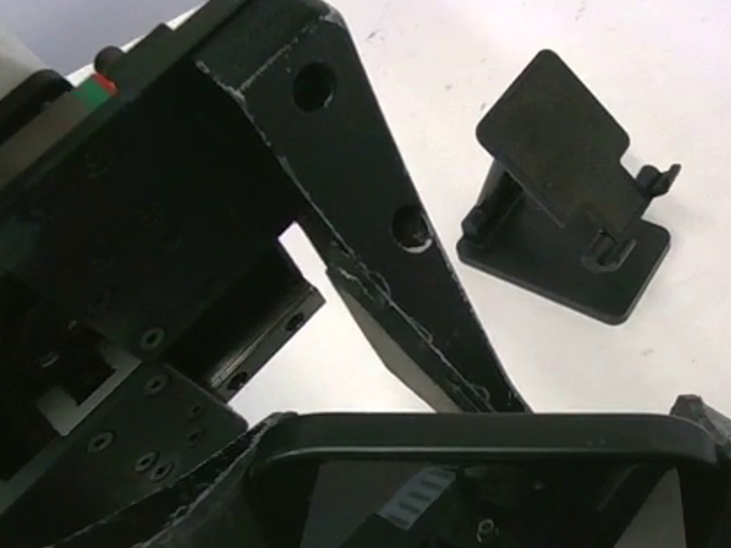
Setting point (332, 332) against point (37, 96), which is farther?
point (332, 332)

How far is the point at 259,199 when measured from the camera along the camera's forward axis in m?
0.15

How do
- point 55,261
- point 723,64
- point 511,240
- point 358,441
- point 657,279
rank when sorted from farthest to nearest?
point 723,64, point 511,240, point 657,279, point 55,261, point 358,441

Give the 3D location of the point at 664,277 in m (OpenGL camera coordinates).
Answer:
(0.171, -0.002, -0.416)

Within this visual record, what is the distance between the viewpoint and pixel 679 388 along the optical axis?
0.37m

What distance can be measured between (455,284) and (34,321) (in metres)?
0.08

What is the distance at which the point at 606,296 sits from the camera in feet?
1.35

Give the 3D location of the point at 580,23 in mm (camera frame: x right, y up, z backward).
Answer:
(163, 189, -569)

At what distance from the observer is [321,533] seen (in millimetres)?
116

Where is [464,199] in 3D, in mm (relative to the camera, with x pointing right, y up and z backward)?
(65, 48, -495)

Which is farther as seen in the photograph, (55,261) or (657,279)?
(657,279)

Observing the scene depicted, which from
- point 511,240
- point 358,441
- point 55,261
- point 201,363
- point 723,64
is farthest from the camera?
point 723,64

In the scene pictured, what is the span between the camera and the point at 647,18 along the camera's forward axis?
55.2 centimetres

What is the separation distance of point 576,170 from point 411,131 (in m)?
0.20

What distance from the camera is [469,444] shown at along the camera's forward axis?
0.10 metres

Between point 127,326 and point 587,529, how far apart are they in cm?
9.1

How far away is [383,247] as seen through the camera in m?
0.14

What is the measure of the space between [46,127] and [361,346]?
33.3 centimetres

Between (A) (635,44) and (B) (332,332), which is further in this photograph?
(A) (635,44)

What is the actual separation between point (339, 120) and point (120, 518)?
6.9 centimetres

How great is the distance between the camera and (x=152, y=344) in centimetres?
15.6

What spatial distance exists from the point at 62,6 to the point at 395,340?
65.6cm

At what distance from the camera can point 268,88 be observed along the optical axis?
12.1cm
